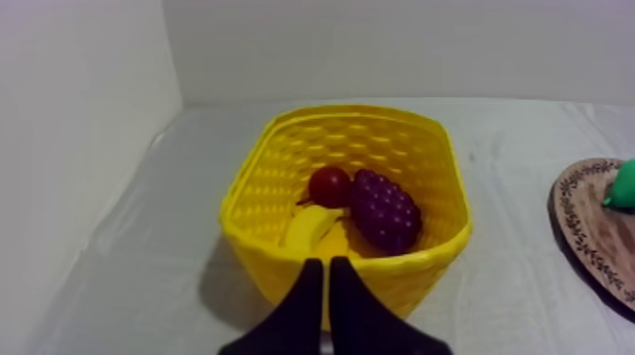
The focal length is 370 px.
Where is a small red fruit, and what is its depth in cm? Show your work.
Location: (330, 186)
Edge pixels: (324, 206), (334, 166)
Apparent span = √((334 − 324)² + (206 − 166)²) = 41 px
Real span ≈ 4.4 cm
Depth = focal length × real span / apparent span = 370 × 4.4 / 41 = 39.7 cm
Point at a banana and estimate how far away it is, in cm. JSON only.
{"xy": [312, 230], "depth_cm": 36.5}
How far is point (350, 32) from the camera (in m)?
0.593
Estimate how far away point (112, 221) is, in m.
0.444
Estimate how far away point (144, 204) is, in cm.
46.8
